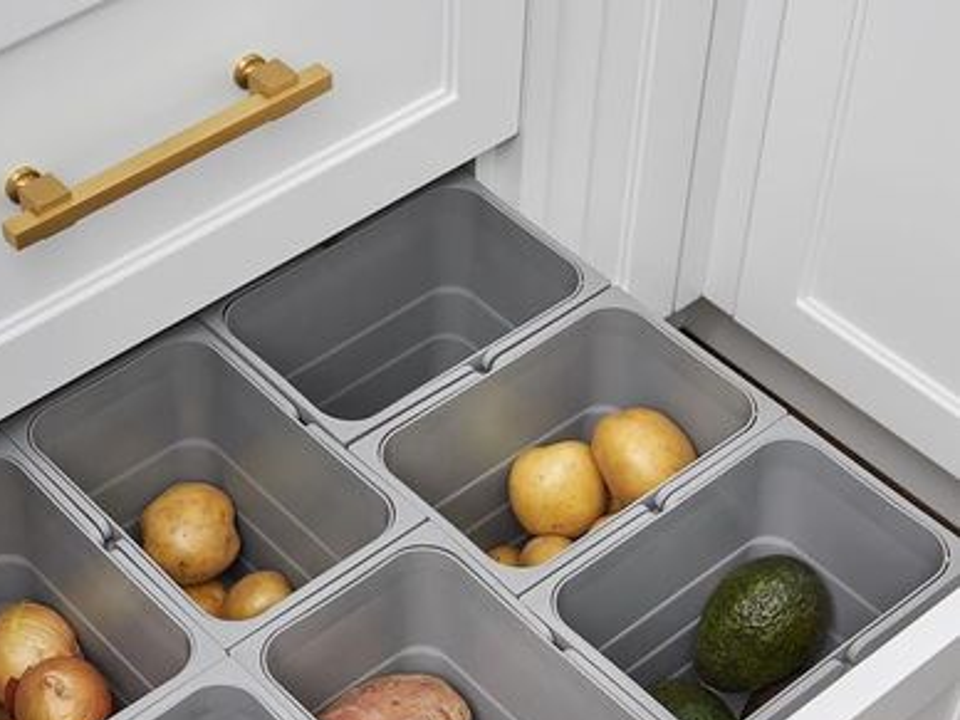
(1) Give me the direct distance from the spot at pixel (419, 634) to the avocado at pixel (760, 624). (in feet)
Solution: about 0.7 feet
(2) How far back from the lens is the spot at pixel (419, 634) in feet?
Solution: about 7.5 feet
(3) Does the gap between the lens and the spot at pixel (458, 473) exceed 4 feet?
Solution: yes
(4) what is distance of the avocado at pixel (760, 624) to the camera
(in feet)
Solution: about 7.4 feet
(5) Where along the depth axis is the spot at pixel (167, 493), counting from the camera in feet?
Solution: about 7.8 feet
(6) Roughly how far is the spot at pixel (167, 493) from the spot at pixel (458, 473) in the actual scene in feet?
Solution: about 0.7 feet
